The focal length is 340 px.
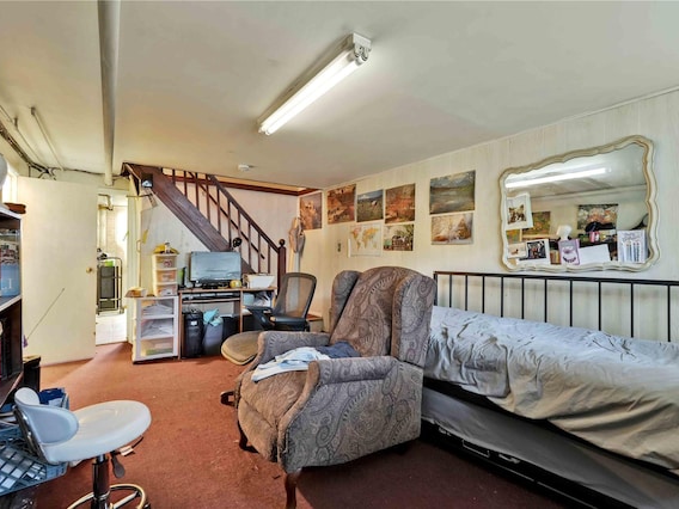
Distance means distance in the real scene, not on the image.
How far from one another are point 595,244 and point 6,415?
3485 mm

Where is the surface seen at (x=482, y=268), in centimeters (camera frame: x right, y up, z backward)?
(129, -12, -299)

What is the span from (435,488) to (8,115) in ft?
13.1

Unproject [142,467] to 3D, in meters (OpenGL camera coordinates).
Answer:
(-1.13, -1.23, -2.00)

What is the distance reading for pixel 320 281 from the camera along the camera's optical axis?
17.3 ft

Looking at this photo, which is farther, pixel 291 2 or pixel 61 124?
pixel 61 124

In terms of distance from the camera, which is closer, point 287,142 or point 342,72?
point 342,72

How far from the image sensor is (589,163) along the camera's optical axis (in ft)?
7.52

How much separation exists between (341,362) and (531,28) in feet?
5.93

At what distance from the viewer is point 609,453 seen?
145 cm

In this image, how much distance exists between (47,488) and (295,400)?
4.65ft

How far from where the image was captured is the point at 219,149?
3399 millimetres

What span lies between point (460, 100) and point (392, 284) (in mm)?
1309

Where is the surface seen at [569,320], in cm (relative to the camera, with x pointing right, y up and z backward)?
(169, -49, -241)

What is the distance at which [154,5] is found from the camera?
1.46 meters

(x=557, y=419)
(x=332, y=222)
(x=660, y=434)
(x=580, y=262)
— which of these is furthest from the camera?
(x=332, y=222)

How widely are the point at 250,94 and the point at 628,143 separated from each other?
8.09 ft

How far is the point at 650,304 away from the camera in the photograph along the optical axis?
2.04 meters

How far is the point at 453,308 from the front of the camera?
3073 millimetres

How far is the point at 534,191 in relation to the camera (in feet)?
8.53

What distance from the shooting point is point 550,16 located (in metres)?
1.41

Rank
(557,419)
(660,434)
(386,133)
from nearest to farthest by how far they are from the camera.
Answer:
1. (660,434)
2. (557,419)
3. (386,133)

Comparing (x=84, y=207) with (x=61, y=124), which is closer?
(x=61, y=124)
